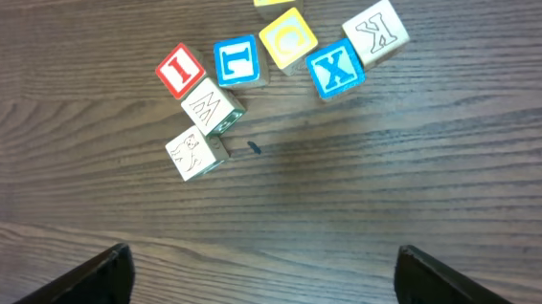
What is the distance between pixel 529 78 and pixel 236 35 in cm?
20.0

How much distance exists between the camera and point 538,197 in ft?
0.67

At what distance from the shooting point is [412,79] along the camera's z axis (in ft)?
0.70

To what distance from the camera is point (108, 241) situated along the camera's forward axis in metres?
0.28

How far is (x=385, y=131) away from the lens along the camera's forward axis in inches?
8.69

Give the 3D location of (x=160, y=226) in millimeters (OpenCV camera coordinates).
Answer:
(-97, 65, 269)

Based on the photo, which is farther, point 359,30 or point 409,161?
point 409,161

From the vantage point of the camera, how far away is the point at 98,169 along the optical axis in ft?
0.92

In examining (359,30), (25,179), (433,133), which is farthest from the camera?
(25,179)

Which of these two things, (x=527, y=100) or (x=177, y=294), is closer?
(x=527, y=100)

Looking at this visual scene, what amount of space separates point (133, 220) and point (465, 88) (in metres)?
0.28

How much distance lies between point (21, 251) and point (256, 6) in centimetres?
33.3

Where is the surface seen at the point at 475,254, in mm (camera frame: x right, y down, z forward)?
(138, 70, 214)

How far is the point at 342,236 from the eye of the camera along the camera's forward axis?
9.18 inches

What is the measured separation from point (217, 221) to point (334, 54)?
0.16 m

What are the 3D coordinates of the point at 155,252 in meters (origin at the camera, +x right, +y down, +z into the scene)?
(-0.102, 0.089, 0.272)

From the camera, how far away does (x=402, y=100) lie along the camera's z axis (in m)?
0.22

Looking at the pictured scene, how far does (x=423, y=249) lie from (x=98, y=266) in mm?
212

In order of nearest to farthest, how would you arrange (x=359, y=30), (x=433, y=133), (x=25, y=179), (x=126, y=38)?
(x=359, y=30) → (x=433, y=133) → (x=126, y=38) → (x=25, y=179)

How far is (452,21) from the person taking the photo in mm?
206

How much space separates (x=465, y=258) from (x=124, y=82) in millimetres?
297

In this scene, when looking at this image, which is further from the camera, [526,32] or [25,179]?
[25,179]

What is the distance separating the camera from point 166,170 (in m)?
0.26
